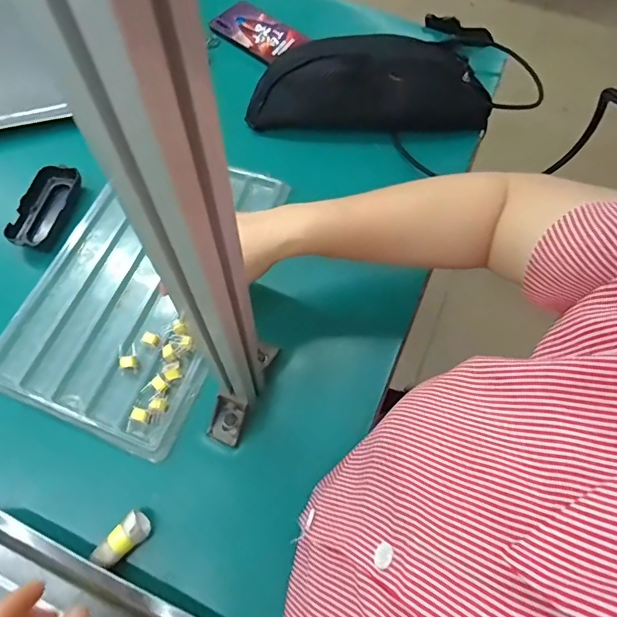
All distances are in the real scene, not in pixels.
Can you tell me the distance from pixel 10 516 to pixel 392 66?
0.567 meters

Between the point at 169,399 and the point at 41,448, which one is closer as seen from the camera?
the point at 169,399

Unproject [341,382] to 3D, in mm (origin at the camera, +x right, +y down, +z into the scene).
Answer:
(30, 68, 453)

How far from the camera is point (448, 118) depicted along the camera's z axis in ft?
1.810

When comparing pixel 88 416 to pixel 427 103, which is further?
pixel 427 103

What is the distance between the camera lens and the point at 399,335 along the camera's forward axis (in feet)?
1.516

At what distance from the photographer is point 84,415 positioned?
41.2 centimetres

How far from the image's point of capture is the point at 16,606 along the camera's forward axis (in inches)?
10.74

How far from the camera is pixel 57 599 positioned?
363 millimetres

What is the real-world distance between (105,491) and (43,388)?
31.7 cm

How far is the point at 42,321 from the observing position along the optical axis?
462 mm

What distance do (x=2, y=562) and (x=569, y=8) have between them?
7.787 feet

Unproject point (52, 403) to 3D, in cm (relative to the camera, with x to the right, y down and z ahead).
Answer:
(-23.8, 8.6, 41.5)

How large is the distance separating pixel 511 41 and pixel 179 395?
7.101 ft

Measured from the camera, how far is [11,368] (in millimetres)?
429

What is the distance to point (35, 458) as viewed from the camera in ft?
2.020

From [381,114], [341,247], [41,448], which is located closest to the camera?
[341,247]

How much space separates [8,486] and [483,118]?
0.747 meters

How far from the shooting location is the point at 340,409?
1.466ft

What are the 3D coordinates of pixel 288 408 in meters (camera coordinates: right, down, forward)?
(-0.020, 0.090, 0.439)

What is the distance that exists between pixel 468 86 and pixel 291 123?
207 millimetres

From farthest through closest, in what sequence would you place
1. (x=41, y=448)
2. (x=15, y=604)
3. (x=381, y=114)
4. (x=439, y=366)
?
(x=439, y=366)
(x=41, y=448)
(x=381, y=114)
(x=15, y=604)

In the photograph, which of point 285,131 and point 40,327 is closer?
point 40,327
